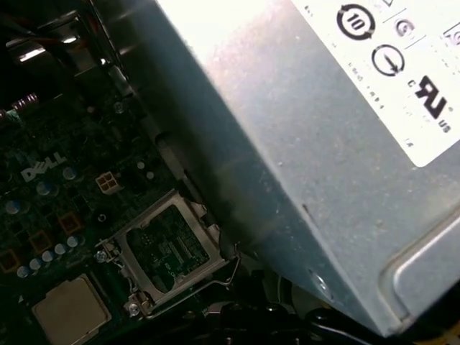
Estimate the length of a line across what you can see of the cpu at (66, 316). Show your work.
Real span ≈ 3.3 cm
Endpoints: (44, 330), (99, 296)
Span in pixels = sqrt((99 - 44)^2 + (330 - 296)^2) = 65 px
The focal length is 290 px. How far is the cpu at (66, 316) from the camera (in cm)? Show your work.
Distance = focal length * real span / span in pixels = 290 * 3.3 / 65 = 14.7 cm
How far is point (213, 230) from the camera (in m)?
0.176
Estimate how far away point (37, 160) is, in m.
0.172
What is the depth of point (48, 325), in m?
0.154
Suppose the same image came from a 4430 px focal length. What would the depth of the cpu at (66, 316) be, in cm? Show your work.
Distance = focal length * real span / span in pixels = 4430 * 3.3 / 65 = 224.9 cm
